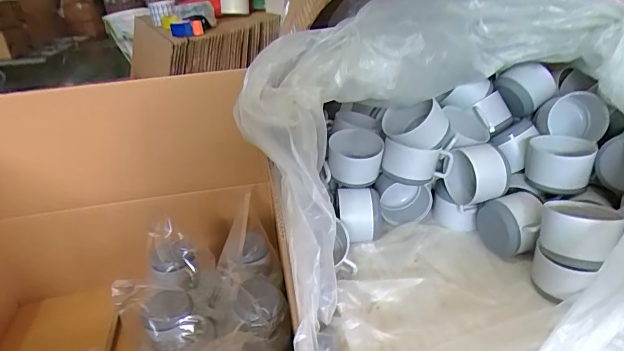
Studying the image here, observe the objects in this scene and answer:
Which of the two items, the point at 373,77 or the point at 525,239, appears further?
the point at 525,239

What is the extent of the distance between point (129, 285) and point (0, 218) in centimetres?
56.6

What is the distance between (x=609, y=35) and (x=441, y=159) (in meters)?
0.278

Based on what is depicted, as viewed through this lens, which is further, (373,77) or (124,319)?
(124,319)

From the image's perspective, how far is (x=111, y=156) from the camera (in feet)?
4.157

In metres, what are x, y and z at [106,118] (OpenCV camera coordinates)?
(-0.530, -0.148, 1.127)

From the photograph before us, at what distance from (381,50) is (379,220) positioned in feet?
0.902

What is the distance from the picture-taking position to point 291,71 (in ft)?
1.847

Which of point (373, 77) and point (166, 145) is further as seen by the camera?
point (166, 145)

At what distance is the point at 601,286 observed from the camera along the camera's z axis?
41.1 cm

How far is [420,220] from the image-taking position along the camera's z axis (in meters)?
0.753

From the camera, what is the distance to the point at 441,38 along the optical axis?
55.6 cm

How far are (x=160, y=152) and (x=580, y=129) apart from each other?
999 mm

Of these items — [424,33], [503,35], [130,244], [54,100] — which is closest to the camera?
[424,33]

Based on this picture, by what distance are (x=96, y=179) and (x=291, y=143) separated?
1017mm

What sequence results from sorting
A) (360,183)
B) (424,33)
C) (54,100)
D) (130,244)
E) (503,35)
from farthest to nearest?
(130,244)
(54,100)
(360,183)
(503,35)
(424,33)

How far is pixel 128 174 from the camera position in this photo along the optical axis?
1.310 meters

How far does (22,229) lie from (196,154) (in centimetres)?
46.2

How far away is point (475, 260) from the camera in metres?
0.671

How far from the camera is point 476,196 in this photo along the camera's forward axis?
0.662m

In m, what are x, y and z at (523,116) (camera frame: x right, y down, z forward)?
(0.377, -0.105, 0.778)

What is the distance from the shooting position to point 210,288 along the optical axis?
87.2cm

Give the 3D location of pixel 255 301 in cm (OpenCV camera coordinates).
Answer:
(-9.3, 20.9, 72.3)
